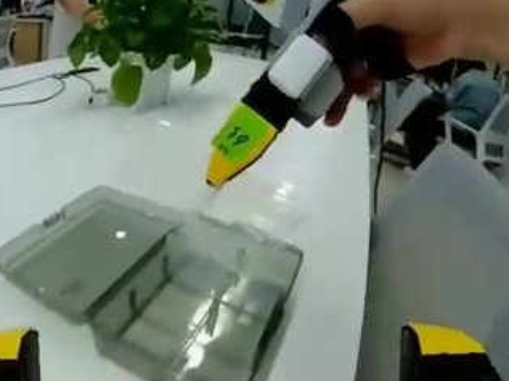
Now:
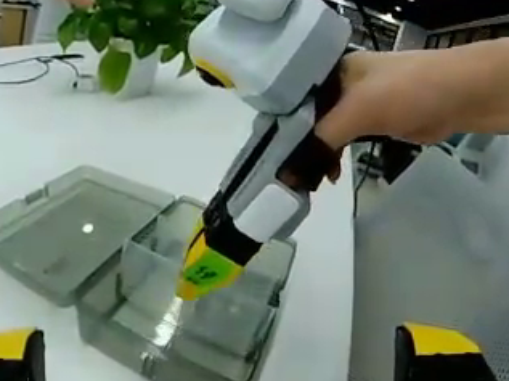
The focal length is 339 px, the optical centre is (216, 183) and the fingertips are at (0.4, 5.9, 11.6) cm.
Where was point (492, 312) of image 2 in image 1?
[499, 312]
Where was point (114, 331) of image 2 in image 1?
[127, 346]
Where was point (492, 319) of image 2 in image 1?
[498, 319]
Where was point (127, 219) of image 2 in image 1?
[139, 237]
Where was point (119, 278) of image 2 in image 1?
[132, 295]
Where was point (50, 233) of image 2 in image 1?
[67, 255]
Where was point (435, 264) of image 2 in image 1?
[448, 264]
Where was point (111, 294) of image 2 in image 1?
[124, 311]
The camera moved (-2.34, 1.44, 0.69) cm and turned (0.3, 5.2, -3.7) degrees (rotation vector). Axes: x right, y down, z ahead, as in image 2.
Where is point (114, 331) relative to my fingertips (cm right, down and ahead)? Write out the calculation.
In image 1: (127, 346)
Lens distortion: too large to triangulate
Depth by eye ≈ 17.5 cm
Right of the camera ≈ -5.8 cm
Down from the camera ≈ 8.5 cm
Offset = (right, down, depth) − fingertips = (-5.8, 8.5, 17.5) − (0.4, 5.9, 11.6) = (-6.2, 2.6, 5.9) cm
Between the fingers? no
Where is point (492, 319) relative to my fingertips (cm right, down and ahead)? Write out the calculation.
In image 1: (498, 319)
Lens distortion: significant, but it mostly cancels in the depth
Corrected for the turn = (498, 319) rotated by (-0.3, -5.2, 3.7) degrees = (441, 328)
Disparity in x = 441 − 492 = -51 px
Pixels from centre = 441 − 216 = 225 px
Depth = (focal length × move right − pixels from centre × move ahead) / disparity = (339 × (-2.34) − 225 × 0.69) / (-51) = (-793.26 − 155.25) / (-51) = -948.51 / (-51) = 18.6 cm
Right of the camera ≈ 22.0 cm
Down from the camera ≈ 10.8 cm
Offset = (right, down, depth) − fingertips = (22.0, 10.8, 18.6) − (0.4, 5.9, 11.6) = (21.6, 4.9, 7.0) cm
Between the fingers? no
